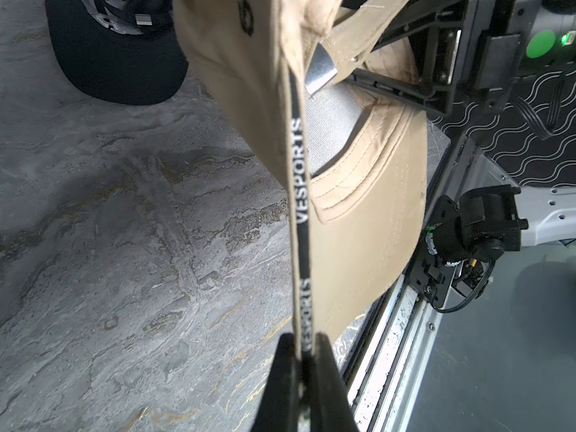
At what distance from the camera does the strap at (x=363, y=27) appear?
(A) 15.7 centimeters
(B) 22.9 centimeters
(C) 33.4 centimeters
A
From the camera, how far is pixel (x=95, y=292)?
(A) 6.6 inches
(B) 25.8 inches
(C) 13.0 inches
C
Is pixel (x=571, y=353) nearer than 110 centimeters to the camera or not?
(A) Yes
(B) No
A
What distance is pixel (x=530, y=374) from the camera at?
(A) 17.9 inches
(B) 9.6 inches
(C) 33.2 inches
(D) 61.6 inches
A
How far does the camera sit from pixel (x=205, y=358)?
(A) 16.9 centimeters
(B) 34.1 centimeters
B
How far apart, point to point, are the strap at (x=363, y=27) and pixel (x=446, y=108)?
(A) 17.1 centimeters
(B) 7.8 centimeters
B
